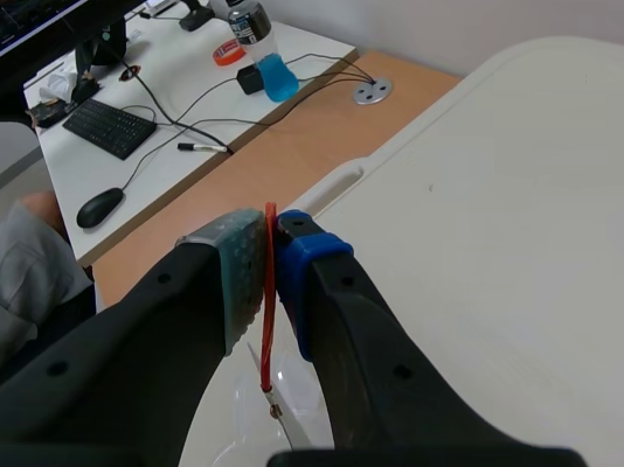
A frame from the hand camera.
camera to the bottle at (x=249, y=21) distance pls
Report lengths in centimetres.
It's about 80 cm away.
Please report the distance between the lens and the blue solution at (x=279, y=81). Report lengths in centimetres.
That's 91 cm.
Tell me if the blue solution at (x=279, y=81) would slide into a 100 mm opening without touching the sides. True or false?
true
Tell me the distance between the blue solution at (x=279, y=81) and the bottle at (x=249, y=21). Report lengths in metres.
My estimate is 0.14 m.
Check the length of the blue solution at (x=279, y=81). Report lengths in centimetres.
It comes to about 9 cm.
